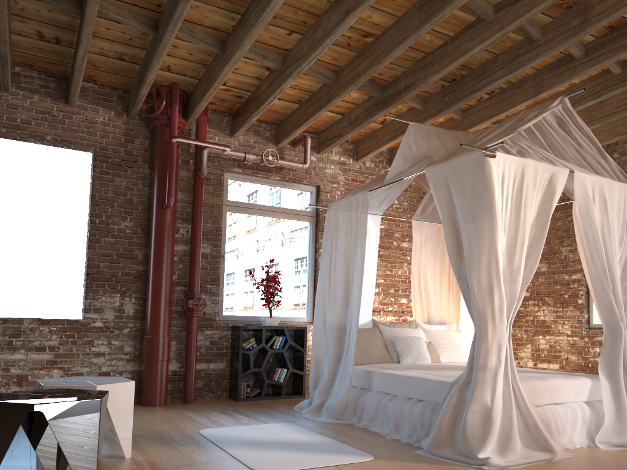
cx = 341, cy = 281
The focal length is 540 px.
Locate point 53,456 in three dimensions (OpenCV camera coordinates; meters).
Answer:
(-1.61, 0.98, 3.03)

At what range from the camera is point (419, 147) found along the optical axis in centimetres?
495

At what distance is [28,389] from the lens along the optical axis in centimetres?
527

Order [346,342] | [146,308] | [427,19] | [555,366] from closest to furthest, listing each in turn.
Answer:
[427,19] → [346,342] → [146,308] → [555,366]

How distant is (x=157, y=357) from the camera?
5.59 m

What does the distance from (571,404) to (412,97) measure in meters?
3.61

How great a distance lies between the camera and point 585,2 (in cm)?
438

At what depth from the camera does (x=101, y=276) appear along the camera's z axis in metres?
5.67

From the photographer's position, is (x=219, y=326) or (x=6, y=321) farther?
(x=219, y=326)

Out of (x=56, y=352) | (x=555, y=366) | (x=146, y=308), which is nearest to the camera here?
(x=56, y=352)

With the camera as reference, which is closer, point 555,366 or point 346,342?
point 346,342

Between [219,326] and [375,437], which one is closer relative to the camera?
[375,437]

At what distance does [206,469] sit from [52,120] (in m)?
4.18

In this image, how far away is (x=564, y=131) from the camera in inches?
175

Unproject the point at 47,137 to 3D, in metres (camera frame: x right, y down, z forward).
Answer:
(-2.98, -1.46, 5.48)

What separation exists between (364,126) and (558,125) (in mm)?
2379

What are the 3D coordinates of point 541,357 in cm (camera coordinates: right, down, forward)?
(277, 104, 742)

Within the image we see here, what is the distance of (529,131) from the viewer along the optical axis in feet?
15.3

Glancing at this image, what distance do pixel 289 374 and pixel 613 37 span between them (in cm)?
471

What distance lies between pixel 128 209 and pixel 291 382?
278cm

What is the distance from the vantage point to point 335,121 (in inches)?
264

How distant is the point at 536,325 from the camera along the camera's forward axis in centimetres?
754

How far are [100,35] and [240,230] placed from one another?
2525 millimetres
